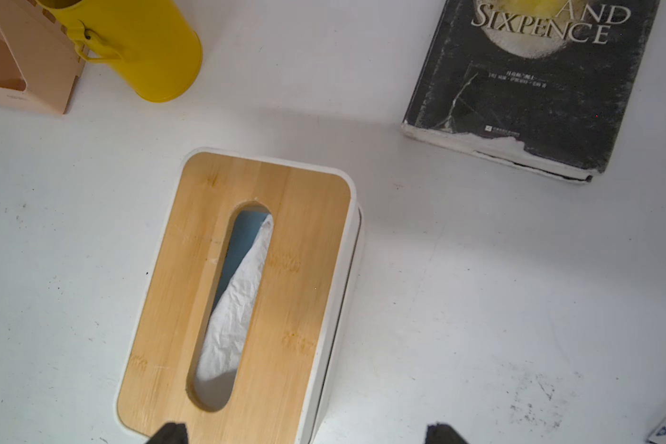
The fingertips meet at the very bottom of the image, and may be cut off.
TCP line-up move for the yellow pencil cup at (132, 30):
0.147 metres to the left, 0.130 metres up
TCP delta to the blue pack at (243, 227):
0.039 metres to the left, 0.012 metres up, 0.133 metres forward
jaw tips to the yellow pencil cup at (132, 30) forward along the approach axis:
0.263 metres
